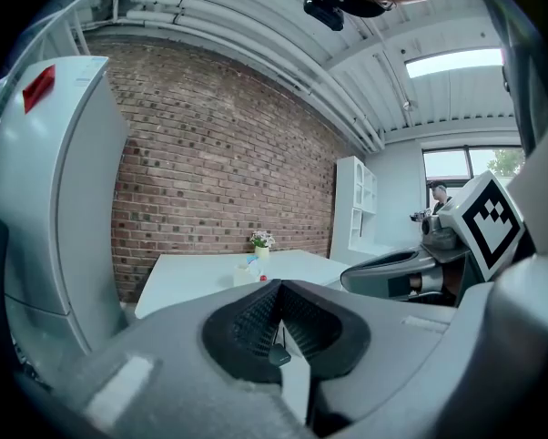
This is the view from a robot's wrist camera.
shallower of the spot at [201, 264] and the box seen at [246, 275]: The box seen at [246, 275]
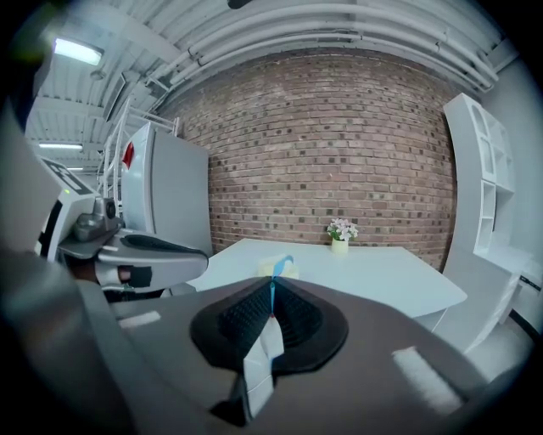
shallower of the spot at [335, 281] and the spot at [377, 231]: The spot at [335, 281]
